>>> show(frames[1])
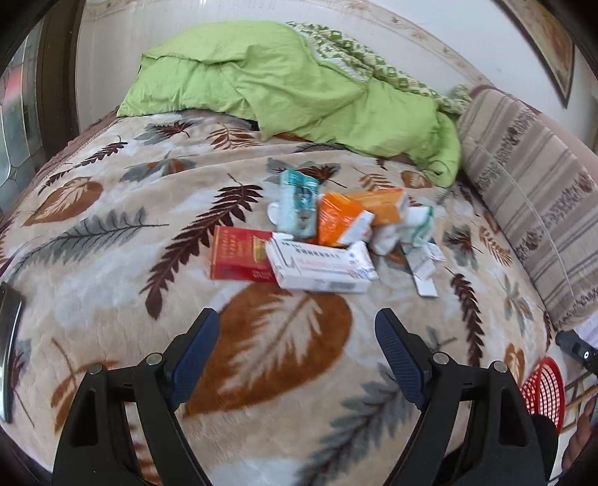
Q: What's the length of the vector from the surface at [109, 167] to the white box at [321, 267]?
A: approximately 0.402 metres
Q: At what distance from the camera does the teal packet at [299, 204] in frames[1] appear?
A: approximately 0.266 metres
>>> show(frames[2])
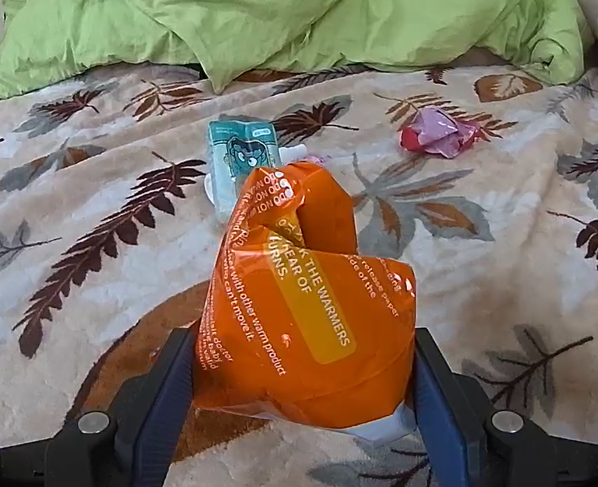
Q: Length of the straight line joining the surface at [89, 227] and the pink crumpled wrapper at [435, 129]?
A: approximately 0.307 metres
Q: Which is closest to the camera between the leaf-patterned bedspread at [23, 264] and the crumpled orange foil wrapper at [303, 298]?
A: the crumpled orange foil wrapper
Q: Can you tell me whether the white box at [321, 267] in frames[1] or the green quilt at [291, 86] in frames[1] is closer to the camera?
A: the white box
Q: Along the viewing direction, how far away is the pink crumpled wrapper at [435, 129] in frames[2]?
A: approximately 0.366 metres
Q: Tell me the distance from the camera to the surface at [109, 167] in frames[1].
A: approximately 0.289 metres
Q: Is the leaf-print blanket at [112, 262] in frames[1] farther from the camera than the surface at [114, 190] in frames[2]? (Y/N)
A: N
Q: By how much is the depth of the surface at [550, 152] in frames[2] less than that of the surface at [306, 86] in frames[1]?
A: 0.101 metres
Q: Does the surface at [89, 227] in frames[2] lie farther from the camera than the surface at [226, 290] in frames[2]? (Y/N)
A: Y
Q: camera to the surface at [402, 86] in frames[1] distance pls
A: approximately 0.607 metres
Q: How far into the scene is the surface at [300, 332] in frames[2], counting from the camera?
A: approximately 0.093 metres
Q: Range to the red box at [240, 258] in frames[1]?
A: approximately 0.210 metres
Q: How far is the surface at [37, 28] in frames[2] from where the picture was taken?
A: approximately 0.562 metres
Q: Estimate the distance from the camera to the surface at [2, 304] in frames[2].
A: approximately 0.244 metres
